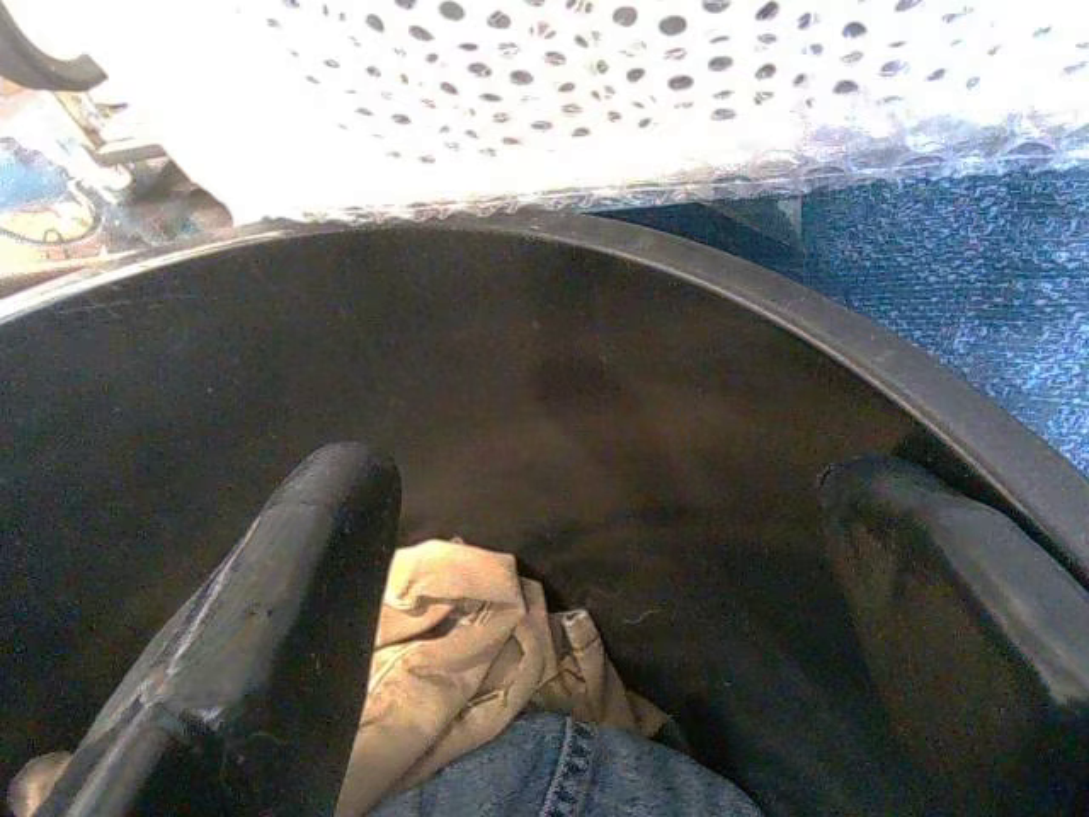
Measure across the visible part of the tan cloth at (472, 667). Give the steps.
Real span ≈ 6.6 cm
Endpoints: (438, 542), (492, 737)
Span in the image = √((492 − 438)² + (737 − 542)²) = 202 px
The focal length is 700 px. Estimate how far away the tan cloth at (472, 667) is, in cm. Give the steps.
Distance = focal length × real span / span in the image = 700 × 6.6 / 202 = 22.9 cm
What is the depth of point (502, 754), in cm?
21.3
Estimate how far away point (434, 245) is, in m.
0.17
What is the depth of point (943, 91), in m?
0.11
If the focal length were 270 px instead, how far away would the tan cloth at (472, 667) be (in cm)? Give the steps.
Distance = focal length × real span / span in the image = 270 × 6.6 / 202 = 8.8 cm
